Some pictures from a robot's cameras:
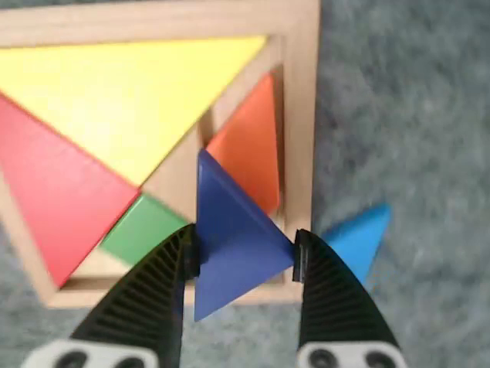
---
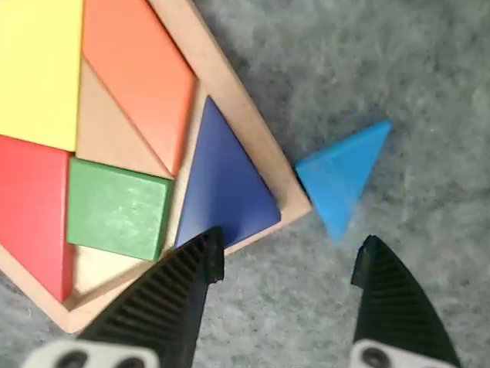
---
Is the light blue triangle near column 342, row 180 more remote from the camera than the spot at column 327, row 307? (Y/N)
N.
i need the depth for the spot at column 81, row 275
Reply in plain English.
Somewhere near 157 mm.
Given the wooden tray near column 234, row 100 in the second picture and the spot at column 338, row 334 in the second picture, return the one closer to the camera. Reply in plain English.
The closer one is the wooden tray near column 234, row 100 in the second picture.
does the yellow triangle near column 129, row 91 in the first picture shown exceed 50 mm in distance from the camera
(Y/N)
Y.
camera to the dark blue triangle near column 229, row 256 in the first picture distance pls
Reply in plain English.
118 mm.
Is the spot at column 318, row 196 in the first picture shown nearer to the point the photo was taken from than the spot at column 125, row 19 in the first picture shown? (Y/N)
N.
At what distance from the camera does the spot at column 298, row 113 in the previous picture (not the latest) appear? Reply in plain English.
Depth: 122 mm.
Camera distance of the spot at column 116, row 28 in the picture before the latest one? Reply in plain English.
107 mm from the camera.
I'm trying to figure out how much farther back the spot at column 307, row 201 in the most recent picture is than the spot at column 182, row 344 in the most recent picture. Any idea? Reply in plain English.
Just about 49 mm.
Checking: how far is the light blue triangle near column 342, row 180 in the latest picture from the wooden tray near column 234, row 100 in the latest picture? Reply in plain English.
roughly 48 mm
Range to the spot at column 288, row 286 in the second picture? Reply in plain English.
The camera is 154 mm from the spot at column 288, row 286 in the second picture.
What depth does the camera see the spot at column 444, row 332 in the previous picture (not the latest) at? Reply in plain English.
180 mm, roughly.
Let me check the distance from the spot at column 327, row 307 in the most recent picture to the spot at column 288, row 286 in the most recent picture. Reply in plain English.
The distance is about 21 mm.
